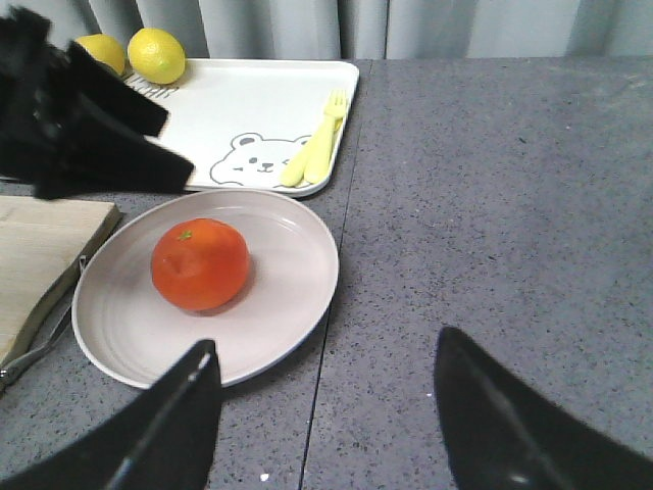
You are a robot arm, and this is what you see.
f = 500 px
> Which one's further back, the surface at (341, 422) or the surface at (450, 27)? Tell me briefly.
The farther one is the surface at (450, 27).
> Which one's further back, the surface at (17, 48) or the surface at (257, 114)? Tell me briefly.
The farther one is the surface at (257, 114).
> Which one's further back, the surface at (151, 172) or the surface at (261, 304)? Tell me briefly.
The farther one is the surface at (261, 304).
